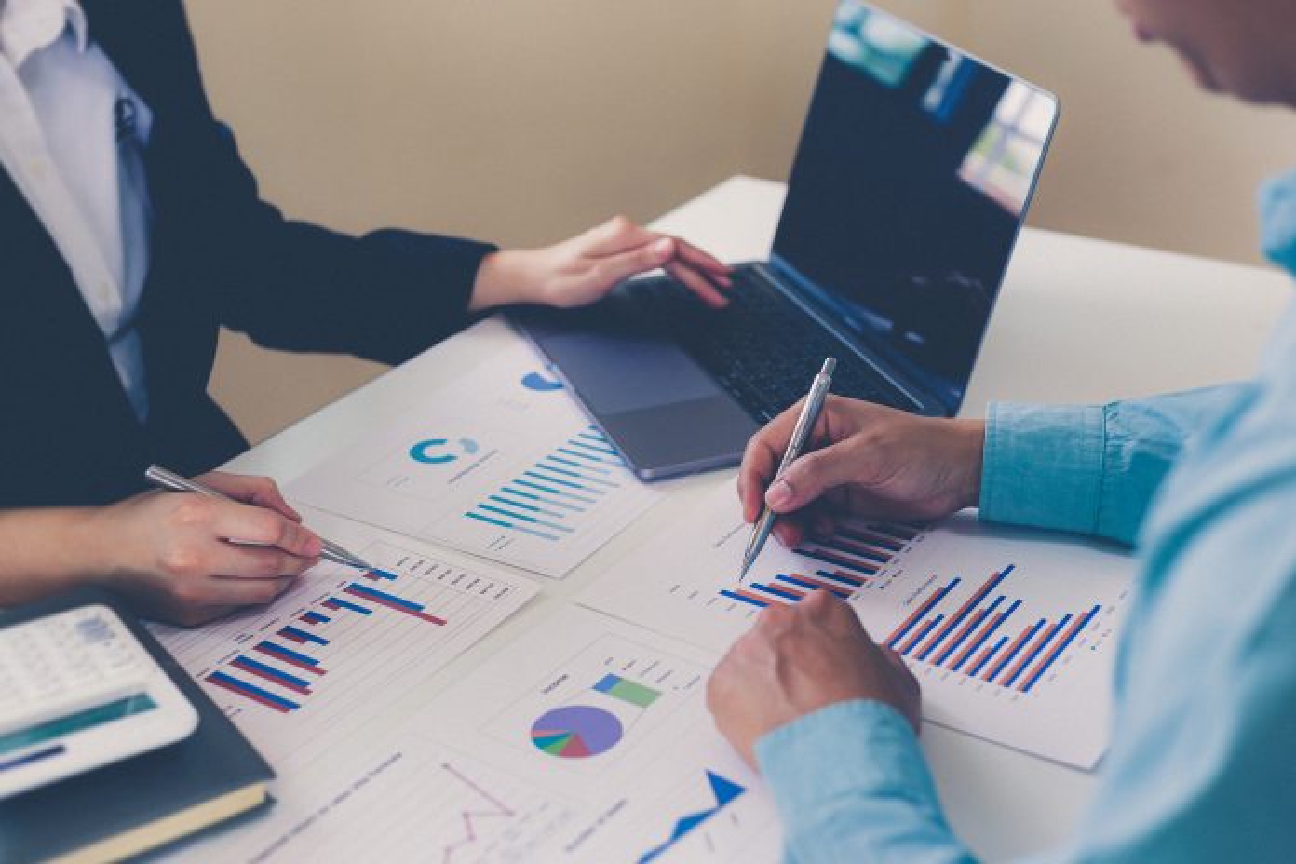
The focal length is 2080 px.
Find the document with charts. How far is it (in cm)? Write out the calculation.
Pixel: (917, 604)
Opposite edges: (630, 555), (1114, 652)
Size in pixels = √((1114 − 630)² + (652 − 555)²) = 494 px
Actual size ≈ 26.3 cm
Distance = focal length × actual size ÷ size in pixels = 2080 × 26.3 ÷ 494 = 110.7 cm
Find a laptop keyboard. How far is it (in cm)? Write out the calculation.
Pixel: (755, 343)
Opposite edges: (624, 291), (911, 406)
Size in pixels = √((911 − 624)² + (406 − 291)²) = 309 px
Actual size ≈ 20.8 cm
Distance = focal length × actual size ÷ size in pixels = 2080 × 20.8 ÷ 309 = 140.0 cm
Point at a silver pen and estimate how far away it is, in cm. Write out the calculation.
Pixel: (790, 459)
Opposite edges: (740, 583), (833, 358)
Size in pixels = √((833 − 740)² + (583 − 358)²) = 243 px
Actual size ≈ 13.7 cm
Distance = focal length × actual size ÷ size in pixels = 2080 × 13.7 ÷ 243 = 117.3 cm
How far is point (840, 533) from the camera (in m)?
1.180
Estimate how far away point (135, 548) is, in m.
1.113
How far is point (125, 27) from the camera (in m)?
1.356
